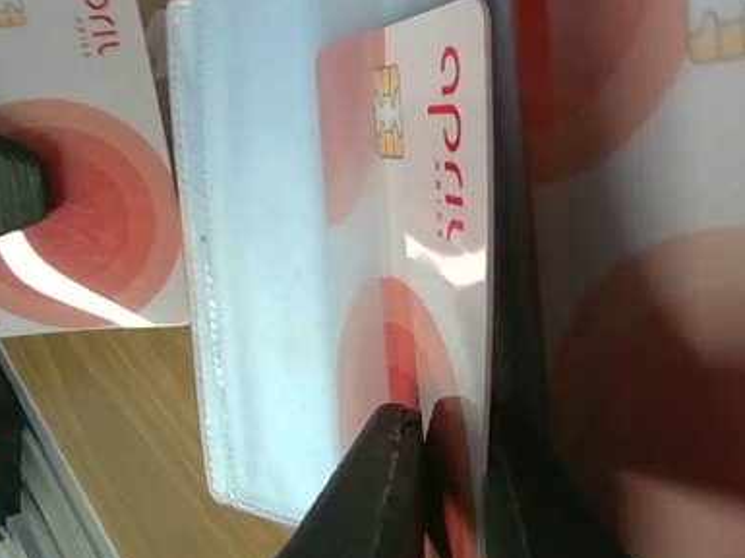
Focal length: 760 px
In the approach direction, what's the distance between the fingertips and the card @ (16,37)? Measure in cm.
7.8 cm

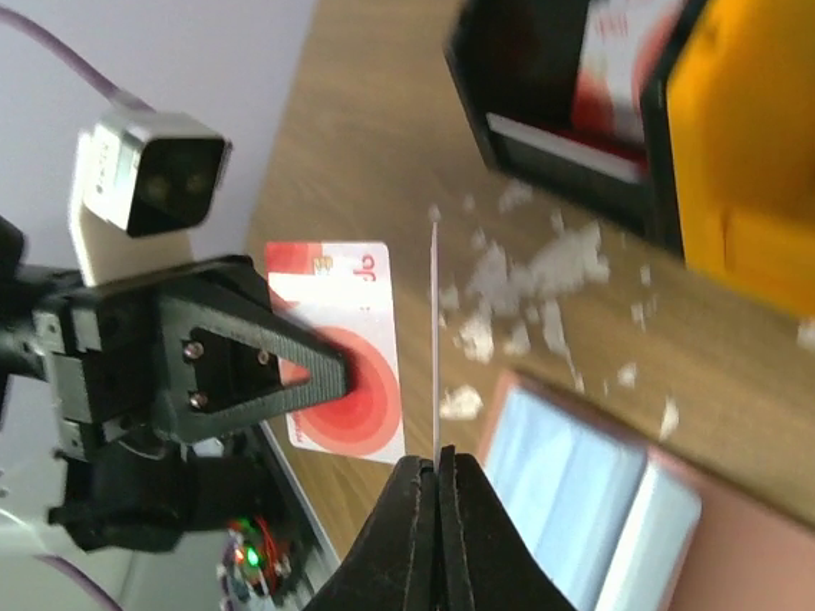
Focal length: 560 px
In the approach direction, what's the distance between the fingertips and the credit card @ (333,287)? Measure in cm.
11.3 cm

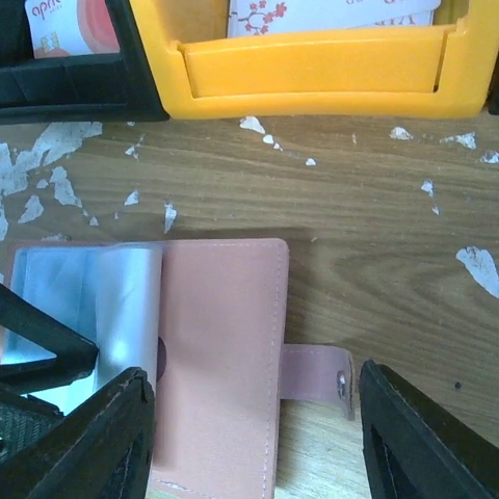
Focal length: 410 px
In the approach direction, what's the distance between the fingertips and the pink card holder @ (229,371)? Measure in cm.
5.4 cm

